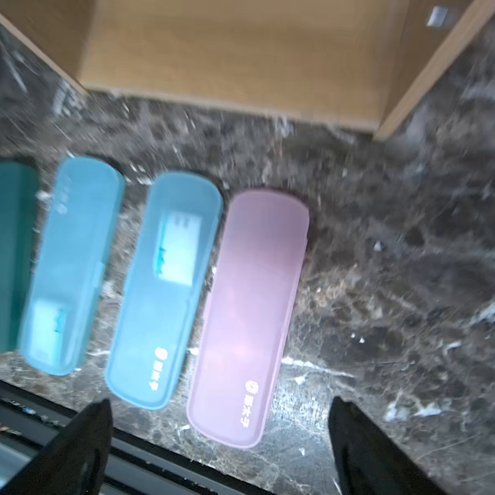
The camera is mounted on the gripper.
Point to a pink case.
(x=247, y=317)
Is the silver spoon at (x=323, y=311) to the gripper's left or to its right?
silver spoon not visible
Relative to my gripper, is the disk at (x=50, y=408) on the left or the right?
no disk in this image
